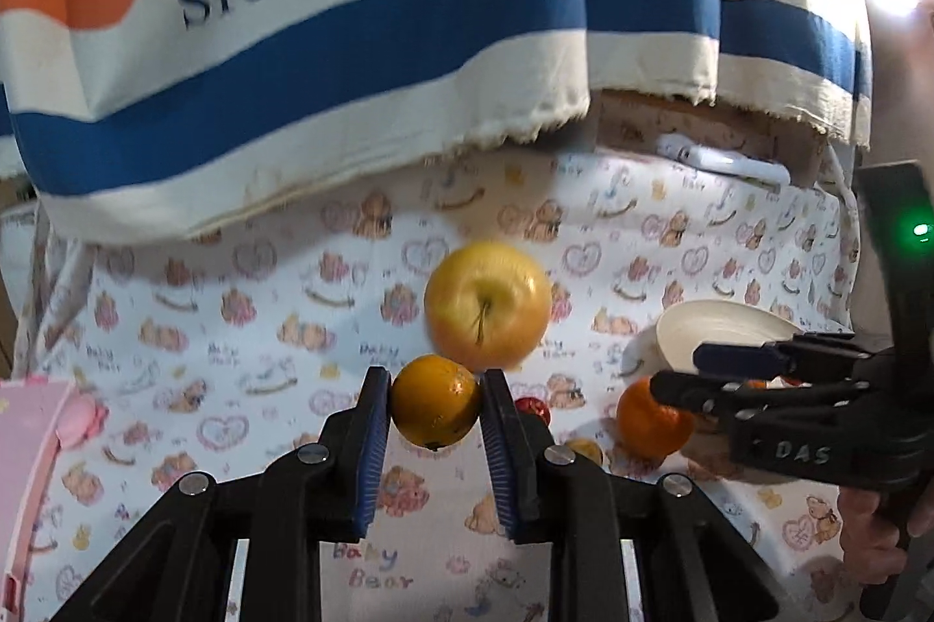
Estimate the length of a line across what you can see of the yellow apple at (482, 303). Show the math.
True size ≈ 8.5 cm
Endpoints: (431, 275), (542, 336)
Apparent size = √((542 - 431)² + (336 - 275)²) = 127 px
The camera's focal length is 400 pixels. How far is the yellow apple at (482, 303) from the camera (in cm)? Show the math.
Depth = focal length · true size / apparent size = 400 · 8.5 / 127 = 26.8 cm
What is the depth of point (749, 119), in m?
0.397
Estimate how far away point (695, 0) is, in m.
0.179
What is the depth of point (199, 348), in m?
0.294
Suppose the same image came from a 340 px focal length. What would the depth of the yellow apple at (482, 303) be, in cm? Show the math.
Depth = focal length · true size / apparent size = 340 · 8.5 / 127 = 22.8 cm
